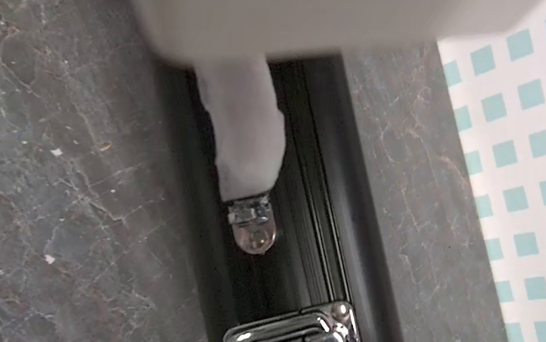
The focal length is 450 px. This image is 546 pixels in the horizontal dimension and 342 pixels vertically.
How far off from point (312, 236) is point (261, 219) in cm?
1.7

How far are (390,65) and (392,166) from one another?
0.359 feet

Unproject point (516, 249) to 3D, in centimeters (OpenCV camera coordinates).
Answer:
(34.1, 10.0, 56.9)

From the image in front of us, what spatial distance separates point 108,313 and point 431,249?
33.9 centimetres

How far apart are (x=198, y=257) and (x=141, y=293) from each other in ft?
0.47

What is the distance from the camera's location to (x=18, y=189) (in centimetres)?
25.8

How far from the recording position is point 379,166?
446mm

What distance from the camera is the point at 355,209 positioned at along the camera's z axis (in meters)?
0.15

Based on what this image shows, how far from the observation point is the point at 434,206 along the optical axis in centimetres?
49.6

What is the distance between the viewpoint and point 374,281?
14.5cm

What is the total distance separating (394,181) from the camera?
0.46m

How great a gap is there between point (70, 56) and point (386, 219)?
0.931ft

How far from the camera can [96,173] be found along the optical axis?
282 millimetres

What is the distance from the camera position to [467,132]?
60.6cm

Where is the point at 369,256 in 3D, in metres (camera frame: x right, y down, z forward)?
(0.033, 0.027, 0.146)

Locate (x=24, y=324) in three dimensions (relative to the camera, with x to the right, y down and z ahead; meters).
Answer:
(-0.117, 0.072, 0.243)

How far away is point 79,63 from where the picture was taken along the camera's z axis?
0.29m

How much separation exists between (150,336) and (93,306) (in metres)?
0.04
